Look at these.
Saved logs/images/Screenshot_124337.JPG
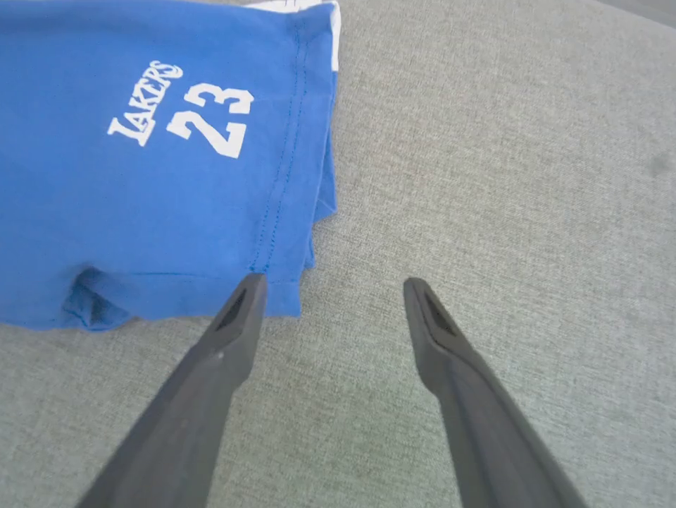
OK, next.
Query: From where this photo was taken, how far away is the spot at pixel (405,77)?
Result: 18.2 cm
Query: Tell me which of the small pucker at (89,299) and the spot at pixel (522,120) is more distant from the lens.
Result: The spot at pixel (522,120)
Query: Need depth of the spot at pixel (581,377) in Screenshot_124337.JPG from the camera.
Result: 14.3 cm
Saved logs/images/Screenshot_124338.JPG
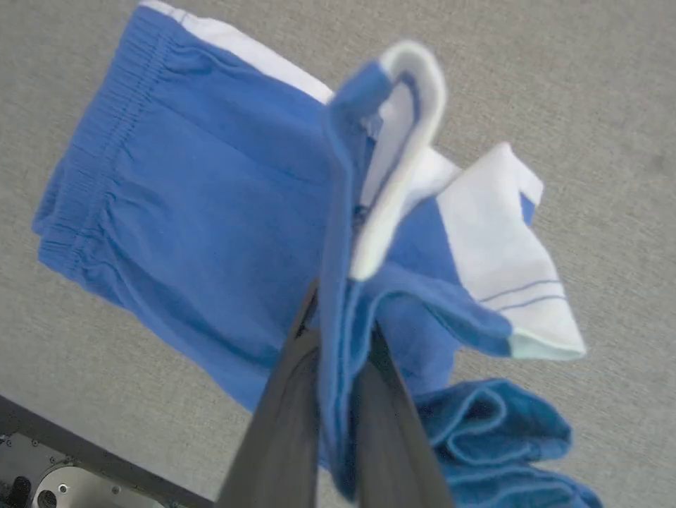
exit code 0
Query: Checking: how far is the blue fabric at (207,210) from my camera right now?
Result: 15.4 cm
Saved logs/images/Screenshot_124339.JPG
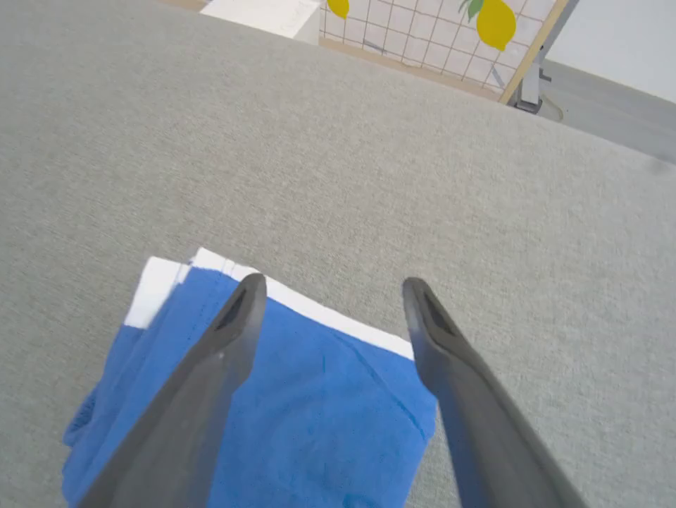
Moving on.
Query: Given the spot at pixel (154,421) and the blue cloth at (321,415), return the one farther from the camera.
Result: The blue cloth at (321,415)
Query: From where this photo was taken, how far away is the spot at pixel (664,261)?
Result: 26.3 cm
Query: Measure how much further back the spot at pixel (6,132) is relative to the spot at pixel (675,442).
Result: 4.9 cm
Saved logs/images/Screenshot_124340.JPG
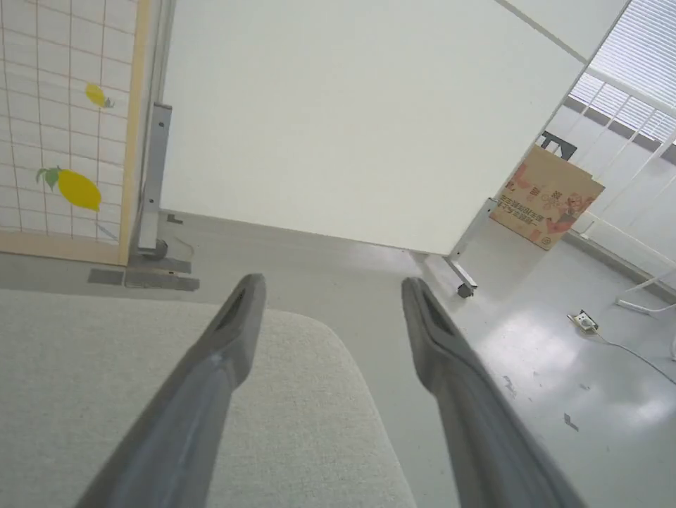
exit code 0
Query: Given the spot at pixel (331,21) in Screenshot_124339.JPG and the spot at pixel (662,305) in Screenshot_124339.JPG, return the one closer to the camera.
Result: The spot at pixel (662,305) in Screenshot_124339.JPG
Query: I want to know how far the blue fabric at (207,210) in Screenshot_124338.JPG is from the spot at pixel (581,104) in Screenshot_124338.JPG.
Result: 18.7 cm
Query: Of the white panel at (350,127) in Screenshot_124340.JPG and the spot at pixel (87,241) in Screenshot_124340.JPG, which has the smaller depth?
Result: The spot at pixel (87,241) in Screenshot_124340.JPG
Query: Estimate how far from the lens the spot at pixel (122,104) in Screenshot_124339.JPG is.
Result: 27.5 cm
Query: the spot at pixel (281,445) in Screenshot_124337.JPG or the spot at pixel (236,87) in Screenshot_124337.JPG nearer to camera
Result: The spot at pixel (281,445) in Screenshot_124337.JPG
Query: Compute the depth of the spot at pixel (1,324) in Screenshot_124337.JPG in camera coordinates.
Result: 13.2 cm
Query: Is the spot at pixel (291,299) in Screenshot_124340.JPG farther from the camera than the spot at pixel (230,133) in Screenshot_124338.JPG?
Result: Yes
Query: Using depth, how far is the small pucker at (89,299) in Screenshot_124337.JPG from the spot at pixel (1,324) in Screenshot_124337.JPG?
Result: 4.9 cm
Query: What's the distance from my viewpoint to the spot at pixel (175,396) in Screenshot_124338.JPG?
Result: 17.4 cm
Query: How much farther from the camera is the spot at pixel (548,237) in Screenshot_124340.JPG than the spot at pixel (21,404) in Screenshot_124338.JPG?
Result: 198.9 cm
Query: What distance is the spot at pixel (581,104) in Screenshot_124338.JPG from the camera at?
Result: 17.3 cm
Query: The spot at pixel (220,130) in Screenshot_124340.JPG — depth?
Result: 87.1 cm
